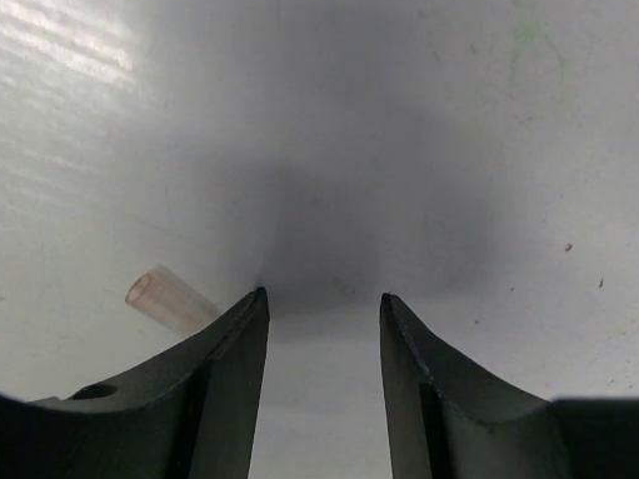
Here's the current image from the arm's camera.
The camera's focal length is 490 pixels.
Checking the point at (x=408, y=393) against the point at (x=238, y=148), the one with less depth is the point at (x=408, y=393).
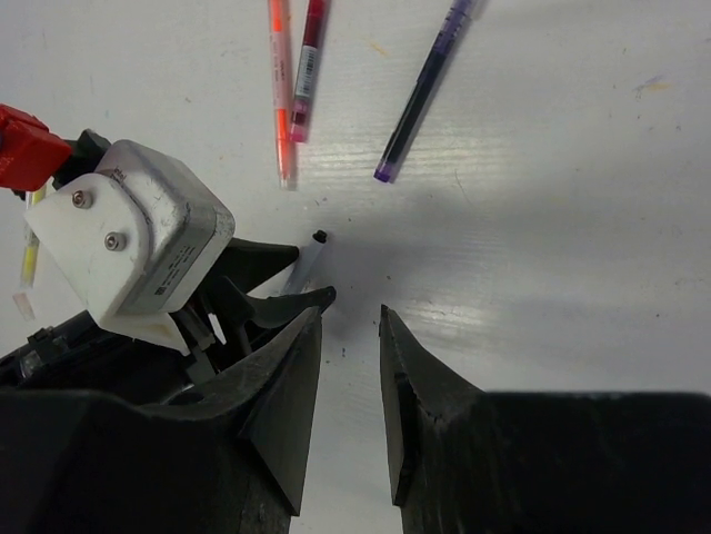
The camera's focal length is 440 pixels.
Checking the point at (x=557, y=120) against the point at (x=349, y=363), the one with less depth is the point at (x=557, y=120).
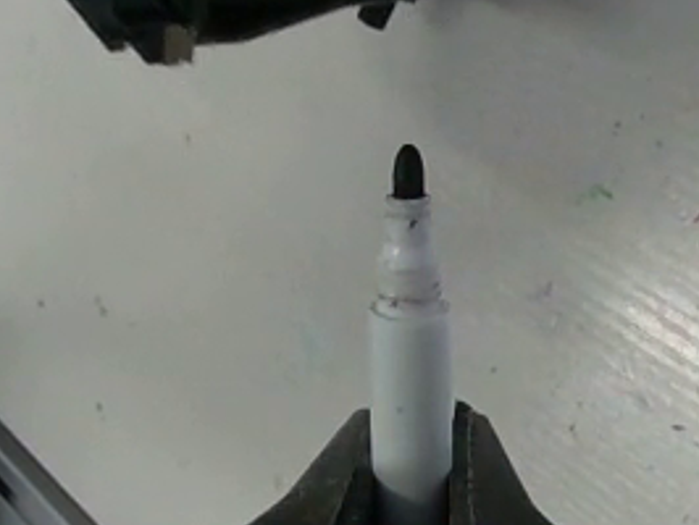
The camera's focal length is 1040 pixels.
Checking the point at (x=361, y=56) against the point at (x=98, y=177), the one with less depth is the point at (x=361, y=56).
